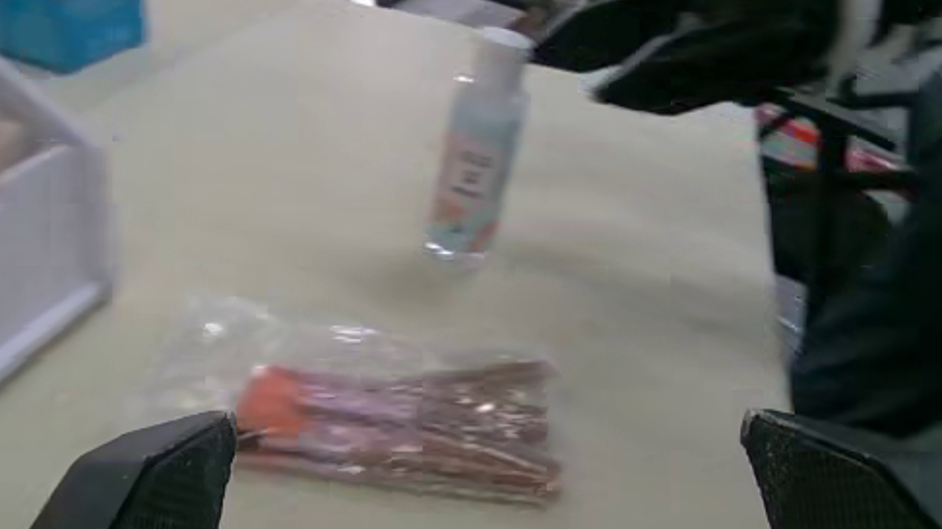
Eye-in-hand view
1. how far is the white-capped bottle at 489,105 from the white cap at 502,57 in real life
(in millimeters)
About 20 mm apart.
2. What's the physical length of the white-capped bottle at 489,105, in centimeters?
I'd put the white-capped bottle at 489,105 at 10 cm.
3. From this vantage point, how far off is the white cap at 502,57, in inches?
Depth: 12 in.
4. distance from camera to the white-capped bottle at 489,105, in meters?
0.32 m from the camera.
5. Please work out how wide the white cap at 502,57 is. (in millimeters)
I'd estimate 19 mm.
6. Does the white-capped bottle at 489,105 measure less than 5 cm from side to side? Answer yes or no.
yes
